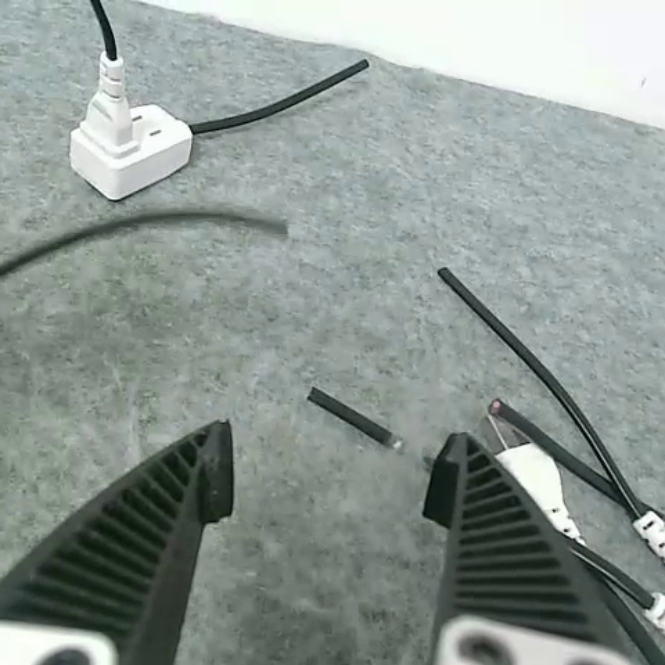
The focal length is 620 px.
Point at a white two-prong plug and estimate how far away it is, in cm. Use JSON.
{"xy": [128, 148], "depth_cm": 25.1}
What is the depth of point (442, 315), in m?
0.251
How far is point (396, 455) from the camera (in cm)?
21.1
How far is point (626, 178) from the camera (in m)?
0.337
